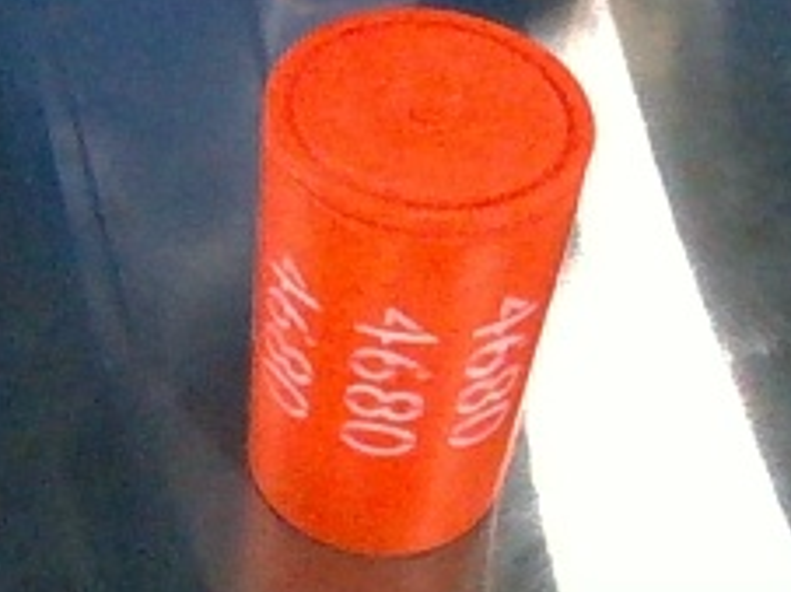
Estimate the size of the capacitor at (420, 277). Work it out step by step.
Physical size ≈ 9.4 cm
Edges: (409, 553), (432, 7)
Apparent size = √((432 − 409)² + (553 − 7)²) = 546 px
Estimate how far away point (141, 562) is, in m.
0.247
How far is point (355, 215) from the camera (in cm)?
19.5
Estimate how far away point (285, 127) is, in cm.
20.4
